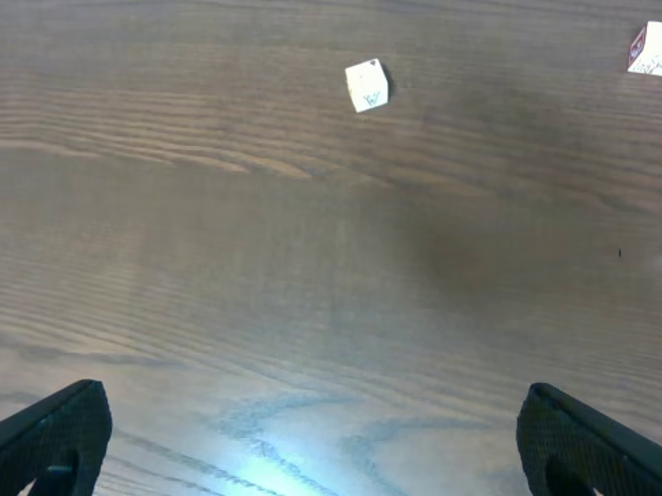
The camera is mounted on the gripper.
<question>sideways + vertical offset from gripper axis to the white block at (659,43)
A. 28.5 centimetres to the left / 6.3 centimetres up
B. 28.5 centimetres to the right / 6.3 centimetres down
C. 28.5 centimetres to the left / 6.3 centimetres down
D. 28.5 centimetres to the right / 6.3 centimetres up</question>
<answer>D</answer>
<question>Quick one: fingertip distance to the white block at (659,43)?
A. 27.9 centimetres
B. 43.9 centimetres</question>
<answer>B</answer>
